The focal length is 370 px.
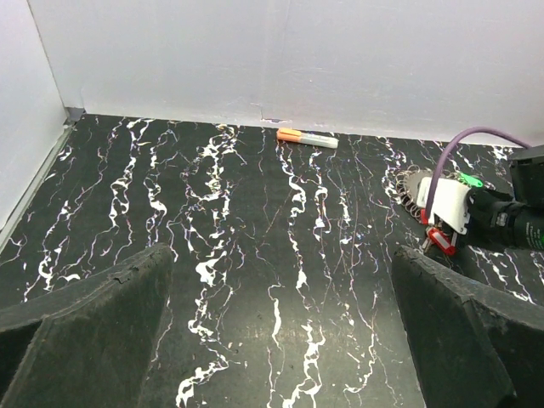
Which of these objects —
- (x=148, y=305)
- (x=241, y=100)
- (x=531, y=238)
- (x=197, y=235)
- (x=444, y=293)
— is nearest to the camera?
(x=444, y=293)

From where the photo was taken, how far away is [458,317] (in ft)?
0.298

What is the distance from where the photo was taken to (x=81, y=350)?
85 millimetres

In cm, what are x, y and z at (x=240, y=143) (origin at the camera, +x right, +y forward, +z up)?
(-5.7, 68.7, 11.2)

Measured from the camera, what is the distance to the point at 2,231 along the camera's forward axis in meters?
0.495

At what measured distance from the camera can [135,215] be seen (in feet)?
1.759

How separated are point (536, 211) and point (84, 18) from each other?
2.335 ft

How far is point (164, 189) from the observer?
0.579 metres

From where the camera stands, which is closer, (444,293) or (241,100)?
(444,293)

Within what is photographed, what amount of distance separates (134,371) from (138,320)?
0.015 metres

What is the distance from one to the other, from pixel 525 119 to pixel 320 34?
494mm

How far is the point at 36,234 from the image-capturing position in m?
0.495

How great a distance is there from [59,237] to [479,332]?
530 millimetres

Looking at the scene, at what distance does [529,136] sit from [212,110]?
0.703 m

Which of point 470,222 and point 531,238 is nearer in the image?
point 531,238

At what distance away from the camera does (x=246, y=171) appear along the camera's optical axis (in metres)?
0.632

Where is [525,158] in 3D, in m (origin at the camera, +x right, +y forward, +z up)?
(0.267, 0.373, 0.048)

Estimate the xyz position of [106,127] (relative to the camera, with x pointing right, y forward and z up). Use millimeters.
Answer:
(-299, 678, 139)

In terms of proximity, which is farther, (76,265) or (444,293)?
(76,265)

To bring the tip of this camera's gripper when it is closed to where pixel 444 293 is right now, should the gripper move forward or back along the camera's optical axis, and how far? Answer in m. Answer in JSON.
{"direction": "back", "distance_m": 0.050}

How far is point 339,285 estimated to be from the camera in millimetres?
485

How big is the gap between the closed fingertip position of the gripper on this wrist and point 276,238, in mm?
383

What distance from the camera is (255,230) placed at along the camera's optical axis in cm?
53.8

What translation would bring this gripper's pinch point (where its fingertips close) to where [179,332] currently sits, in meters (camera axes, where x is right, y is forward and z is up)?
(-0.108, 0.269, -0.127)

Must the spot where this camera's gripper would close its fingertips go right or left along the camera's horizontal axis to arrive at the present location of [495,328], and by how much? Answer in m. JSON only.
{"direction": "right", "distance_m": 0.043}

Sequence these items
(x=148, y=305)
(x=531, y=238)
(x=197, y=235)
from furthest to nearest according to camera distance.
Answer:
(x=197, y=235) → (x=531, y=238) → (x=148, y=305)

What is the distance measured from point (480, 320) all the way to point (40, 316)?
0.095 metres
